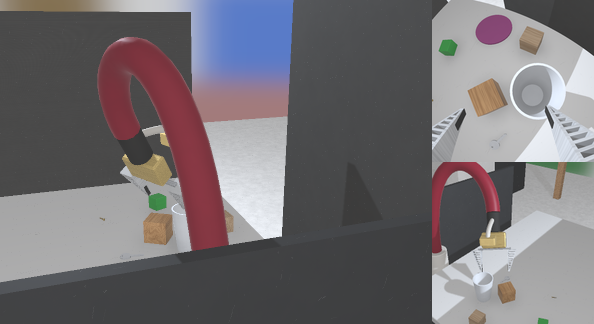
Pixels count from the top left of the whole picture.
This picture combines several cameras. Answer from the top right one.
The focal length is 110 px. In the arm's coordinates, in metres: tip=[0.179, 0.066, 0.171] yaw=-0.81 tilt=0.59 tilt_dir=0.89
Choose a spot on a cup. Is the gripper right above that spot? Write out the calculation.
Cup: pixel (537, 90)
Spot straight below the gripper: (512, 107)
Offset right in the image ≈ 0.051 m
Offset up in the image ≈ 0.030 m
Image right, in the arm's axes = (cos(yaw), sin(yaw)) = (cos(-0.81), sin(-0.81)) = (0.689, -0.724)
Image up, in the arm's axes = (-sin(yaw), cos(yaw)) = (0.724, 0.689)
Move = offset right × image right + offset up × image up = 0.051 × (0.689, -0.724) + 0.030 × (0.724, 0.689) = (0.057, -0.016) m
New position = tip + move = (0.179, 0.066) + (0.057, -0.016) = (0.236, 0.050) m
Distance to move = √(0.057² + (-0.016)²) = 0.059 m
Lined up (within 0.02 m)? 0.059 ≥ 0.02, so no
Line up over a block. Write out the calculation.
Block: pixel (487, 97)
Spot straight below the gripper: (512, 107)
Offset right in the image ≈ -0.037 m
Offset up in the image ≈ 0.018 m
Image right, in the arm's axes = (cos(yaw), sin(yaw)) = (cos(-0.81), sin(-0.81)) = (0.689, -0.724)
Image up, in the arm's axes = (-sin(yaw), cos(yaw)) = (0.724, 0.689)
Move = offset right × image right + offset up × image up = -0.037 × (0.689, -0.724) + 0.018 × (0.724, 0.689) = (-0.012, 0.039) m
New position = tip + move = (0.179, 0.066) + (-0.012, 0.039) = (0.167, 0.105) m
Distance to move = √((-0.012)² + 0.039²) = 0.041 m
Lined up to begin with (within 0.02 m)? 0.041 ≥ 0.02, so no
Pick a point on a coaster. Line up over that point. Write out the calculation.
Coaster: pixel (494, 29)
Spot straight below the gripper: (512, 107)
Offset right in the image ≈ -0.037 m
Offset up in the image ≈ 0.184 m
Image right, in the arm's axes = (cos(yaw), sin(yaw)) = (cos(-0.81), sin(-0.81)) = (0.689, -0.724)
Image up, in the arm's axes = (-sin(yaw), cos(yaw)) = (0.724, 0.689)
Move = offset right × image right + offset up × image up = -0.037 × (0.689, -0.724) + 0.184 × (0.724, 0.689) = (0.108, 0.154) m
New position = tip + move = (0.179, 0.066) + (0.108, 0.154) = (0.287, 0.220) m
Distance to move = √(0.108² + 0.154²) = 0.188 m
Lined up to begin with (within 0.02 m)? 0.188 ≥ 0.02, so no
